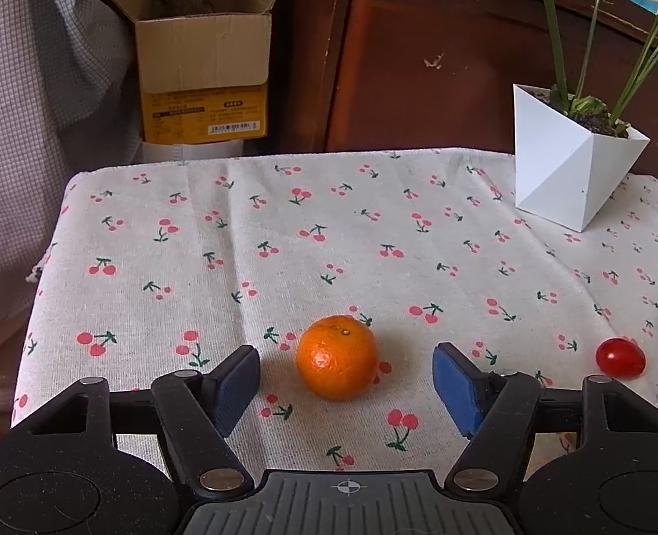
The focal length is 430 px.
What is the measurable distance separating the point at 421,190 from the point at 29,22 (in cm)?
31.7

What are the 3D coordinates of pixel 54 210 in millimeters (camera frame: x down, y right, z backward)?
(-46, -234, -315)

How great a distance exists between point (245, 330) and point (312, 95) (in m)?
0.195

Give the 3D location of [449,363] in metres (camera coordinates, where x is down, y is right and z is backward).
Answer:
(0.030, 0.037, -0.129)

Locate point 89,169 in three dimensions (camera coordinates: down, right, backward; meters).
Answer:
(-0.092, -0.232, -0.367)

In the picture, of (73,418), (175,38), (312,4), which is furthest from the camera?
(175,38)

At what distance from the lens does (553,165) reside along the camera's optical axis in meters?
0.262

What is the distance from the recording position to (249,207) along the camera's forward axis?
244 mm

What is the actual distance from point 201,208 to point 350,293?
98 mm

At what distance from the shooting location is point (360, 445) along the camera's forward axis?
15.1cm

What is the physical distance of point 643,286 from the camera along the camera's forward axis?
9.85 inches

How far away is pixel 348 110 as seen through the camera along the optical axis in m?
0.290

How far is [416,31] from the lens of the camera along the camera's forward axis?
25.3 cm

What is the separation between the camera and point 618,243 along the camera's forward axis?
288mm

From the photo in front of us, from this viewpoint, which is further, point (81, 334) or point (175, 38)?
point (175, 38)

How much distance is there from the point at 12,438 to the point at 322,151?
28.7 centimetres

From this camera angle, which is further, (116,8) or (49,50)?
(116,8)

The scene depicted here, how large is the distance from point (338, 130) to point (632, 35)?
26.8 centimetres

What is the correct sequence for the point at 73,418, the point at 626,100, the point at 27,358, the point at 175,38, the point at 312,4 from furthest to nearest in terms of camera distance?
the point at 175,38, the point at 312,4, the point at 626,100, the point at 27,358, the point at 73,418

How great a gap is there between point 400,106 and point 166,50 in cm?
21.3

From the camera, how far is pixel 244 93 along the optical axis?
0.397 meters

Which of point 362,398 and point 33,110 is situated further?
point 33,110

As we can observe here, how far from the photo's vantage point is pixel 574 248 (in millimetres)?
271
